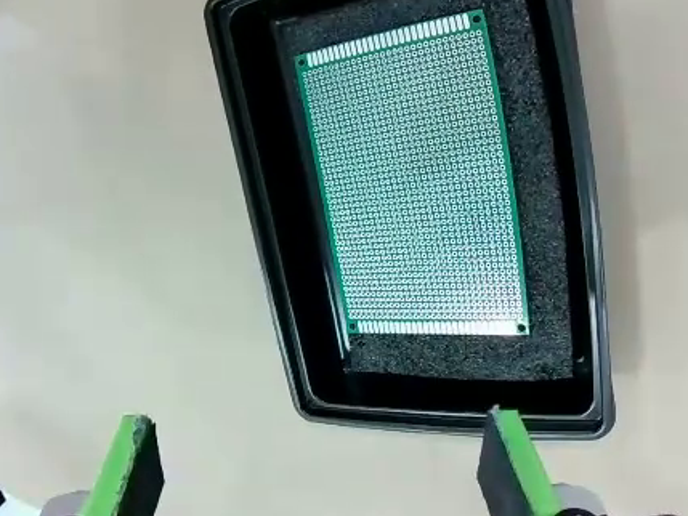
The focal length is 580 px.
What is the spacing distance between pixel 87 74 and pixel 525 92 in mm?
236

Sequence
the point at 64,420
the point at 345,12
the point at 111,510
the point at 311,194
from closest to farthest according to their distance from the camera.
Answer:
the point at 111,510
the point at 345,12
the point at 311,194
the point at 64,420

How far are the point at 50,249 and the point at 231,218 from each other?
0.163 metres

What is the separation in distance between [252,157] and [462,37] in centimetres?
9.5

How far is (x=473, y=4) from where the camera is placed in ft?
0.625

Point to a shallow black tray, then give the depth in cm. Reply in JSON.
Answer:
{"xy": [252, 164], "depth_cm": 23.0}

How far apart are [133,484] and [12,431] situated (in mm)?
462

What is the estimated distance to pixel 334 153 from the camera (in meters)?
0.233

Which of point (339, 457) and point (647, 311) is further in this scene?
point (339, 457)

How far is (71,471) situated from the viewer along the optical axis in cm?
43.7

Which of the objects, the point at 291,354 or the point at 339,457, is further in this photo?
the point at 339,457

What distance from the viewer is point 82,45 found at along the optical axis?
0.288 metres

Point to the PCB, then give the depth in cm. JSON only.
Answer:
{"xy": [414, 178], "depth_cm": 22.0}

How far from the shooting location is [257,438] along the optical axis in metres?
0.311

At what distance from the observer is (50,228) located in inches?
13.64

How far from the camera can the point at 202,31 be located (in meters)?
0.250

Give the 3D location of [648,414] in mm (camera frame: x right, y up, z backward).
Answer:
(125, -63, -207)

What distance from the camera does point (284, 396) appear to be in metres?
0.292

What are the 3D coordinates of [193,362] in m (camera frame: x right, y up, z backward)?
(-0.085, -0.060, -0.317)
